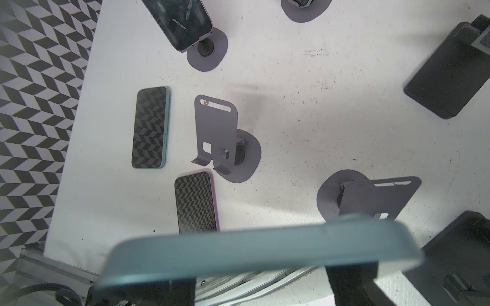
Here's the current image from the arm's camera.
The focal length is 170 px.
Prompt: If you kept only the pixel columns with index below width / 2, would the phone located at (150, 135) still be visible?
A. no
B. yes
Response: B. yes

Prompt: Would the left arm have the shorter reach to the grey stand located at (349, 193), if arms stood at the photo's left and right edges?
A. yes
B. no
Response: B. no

